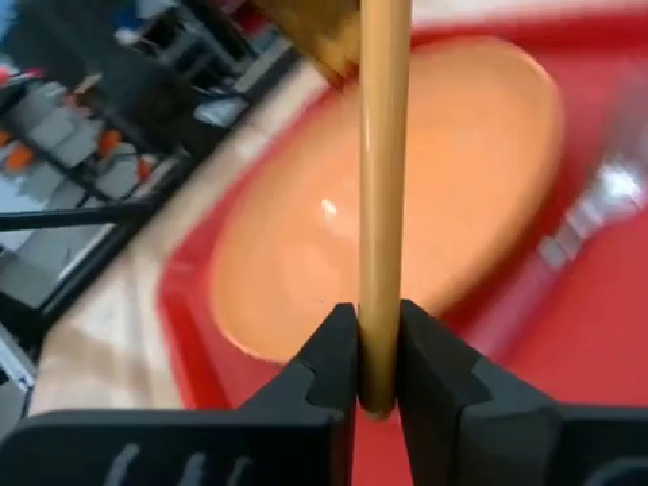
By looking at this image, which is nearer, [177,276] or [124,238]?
[177,276]

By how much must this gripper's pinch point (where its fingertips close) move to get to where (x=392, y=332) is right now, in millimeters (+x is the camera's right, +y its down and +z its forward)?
(2, -1, -25)

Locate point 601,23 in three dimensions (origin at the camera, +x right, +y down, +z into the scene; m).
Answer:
(0.163, -0.129, 0.252)

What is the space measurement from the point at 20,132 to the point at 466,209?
256.4 centimetres

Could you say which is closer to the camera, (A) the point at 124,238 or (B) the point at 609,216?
(B) the point at 609,216

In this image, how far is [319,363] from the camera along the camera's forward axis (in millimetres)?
70

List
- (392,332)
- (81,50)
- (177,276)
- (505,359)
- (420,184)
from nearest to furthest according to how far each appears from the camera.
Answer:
(392,332) → (505,359) → (420,184) → (177,276) → (81,50)

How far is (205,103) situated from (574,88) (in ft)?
1.648

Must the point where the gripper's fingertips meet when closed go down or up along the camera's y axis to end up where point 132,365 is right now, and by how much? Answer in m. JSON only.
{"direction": "down", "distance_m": 0.092}

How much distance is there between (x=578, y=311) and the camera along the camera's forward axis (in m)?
0.177

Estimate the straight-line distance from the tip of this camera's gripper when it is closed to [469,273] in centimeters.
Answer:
9.2

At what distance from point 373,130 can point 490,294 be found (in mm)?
148

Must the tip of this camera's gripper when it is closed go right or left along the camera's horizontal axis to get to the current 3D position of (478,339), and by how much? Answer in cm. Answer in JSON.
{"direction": "right", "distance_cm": 5.8}

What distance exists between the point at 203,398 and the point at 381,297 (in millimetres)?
226

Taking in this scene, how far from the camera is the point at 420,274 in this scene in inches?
9.11

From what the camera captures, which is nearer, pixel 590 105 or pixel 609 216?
pixel 609 216

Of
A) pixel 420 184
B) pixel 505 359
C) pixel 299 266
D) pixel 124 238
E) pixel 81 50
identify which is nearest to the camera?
pixel 505 359

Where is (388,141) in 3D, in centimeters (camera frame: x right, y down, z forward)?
(1.2, -1.9, 8.0)

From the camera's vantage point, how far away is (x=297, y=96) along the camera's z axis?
1.802 ft

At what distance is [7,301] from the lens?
1.914ft

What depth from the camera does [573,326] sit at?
175mm

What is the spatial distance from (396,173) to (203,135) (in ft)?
1.874

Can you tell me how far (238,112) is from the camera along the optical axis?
1.991 feet

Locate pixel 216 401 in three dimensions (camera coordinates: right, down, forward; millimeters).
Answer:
(-68, 100, 275)

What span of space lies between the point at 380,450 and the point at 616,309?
115 mm

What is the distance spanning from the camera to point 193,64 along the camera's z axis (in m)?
3.751

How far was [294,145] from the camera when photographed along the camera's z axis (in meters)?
0.378
